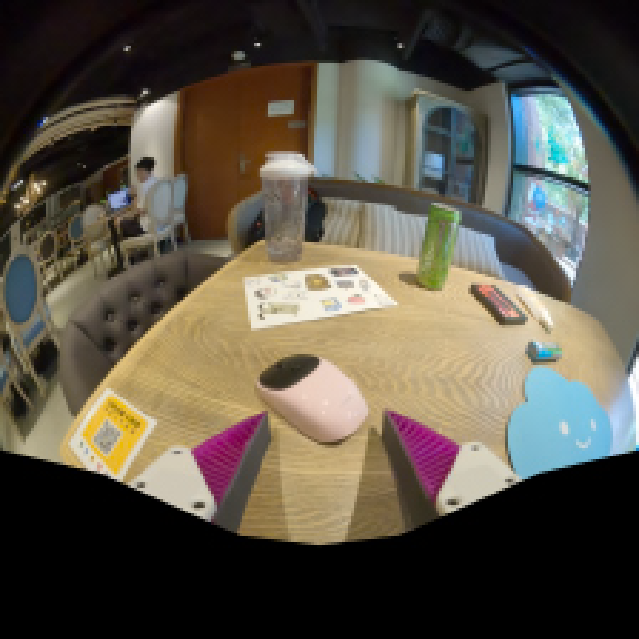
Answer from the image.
If the mouse at pixel x=312, y=395 were exchanged with the green bottle at pixel x=443, y=229, would the mouse at pixel x=312, y=395 have to travel rightward in the camera's view?
[A] yes [B] no
Answer: [A] yes
Would the green bottle at pixel x=443, y=229 need a longer hook than the mouse at pixel x=312, y=395 to pull it in to the camera?
[A] no [B] yes
Answer: [B] yes
If this image were displayed mirrored, would the green bottle at pixel x=443, y=229 show up on the right or left half?
[A] left [B] right
Answer: [A] left
